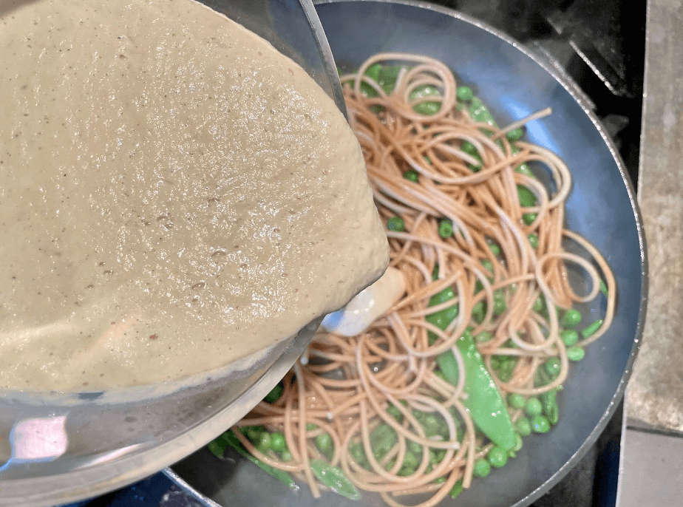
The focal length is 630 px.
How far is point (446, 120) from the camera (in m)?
0.313
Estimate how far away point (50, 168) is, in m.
0.182
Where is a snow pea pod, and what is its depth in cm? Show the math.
Pixel: (475, 379)
Edge pixels: (432, 296), (508, 448)
Apparent span = √((508 - 432)² + (448 - 296)²) = 170 px
Physical span ≈ 7.8 cm
Distance from the camera = focal length × physical span / apparent span = 630 × 7.8 / 170 = 28.9 cm
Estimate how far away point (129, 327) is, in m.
0.182
